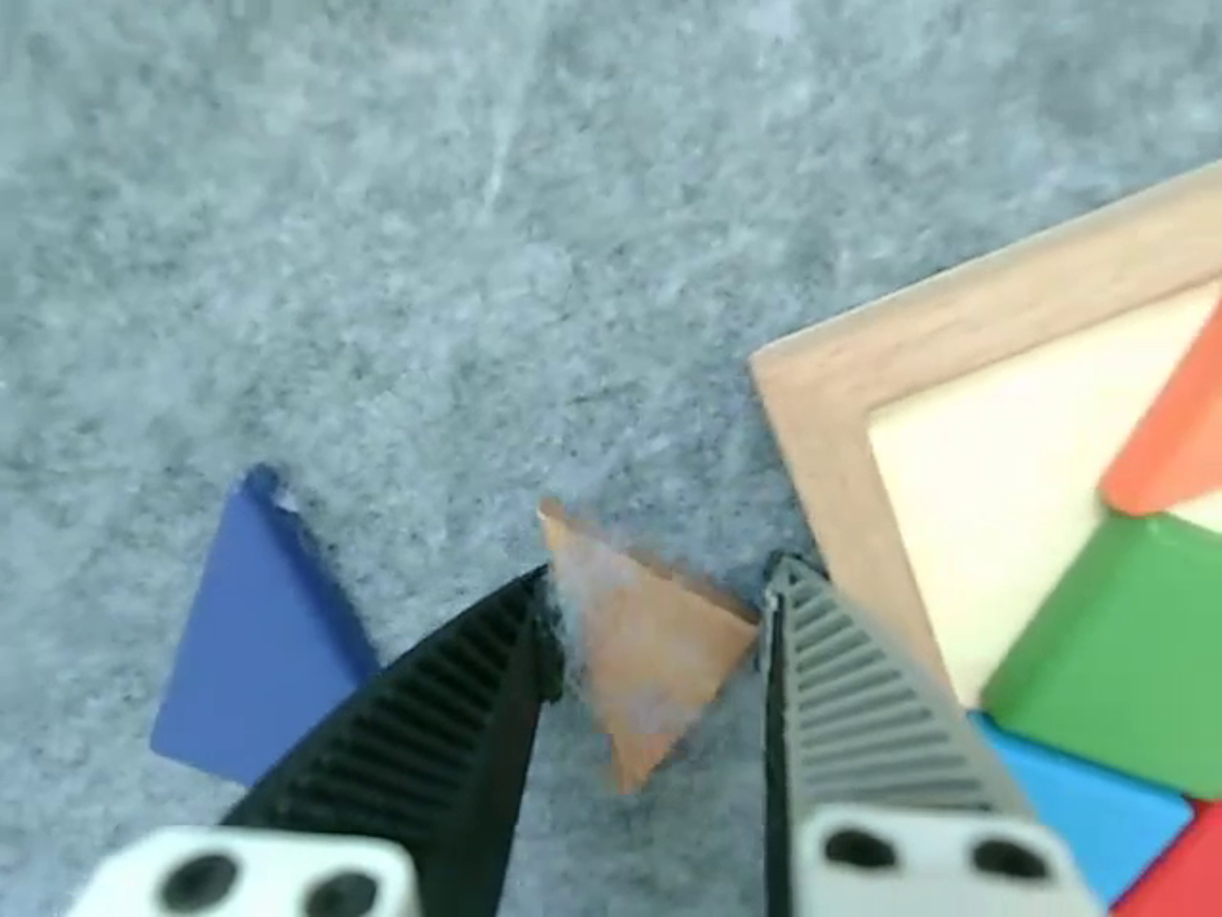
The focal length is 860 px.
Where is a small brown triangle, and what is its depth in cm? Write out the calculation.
Location: (640, 652)
Opposite edges: (577, 648), (737, 605)
Apparent span = √((737 − 577)² + (648 − 605)²) = 166 px
True span ≈ 2.2 cm
Distance = focal length × true span ÷ apparent span = 860 × 2.2 ÷ 166 = 11.4 cm
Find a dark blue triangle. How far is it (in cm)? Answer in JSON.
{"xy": [258, 640], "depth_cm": 11.5}
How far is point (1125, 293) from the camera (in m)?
0.095
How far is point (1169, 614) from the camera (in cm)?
10.6
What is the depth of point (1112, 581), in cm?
10.5
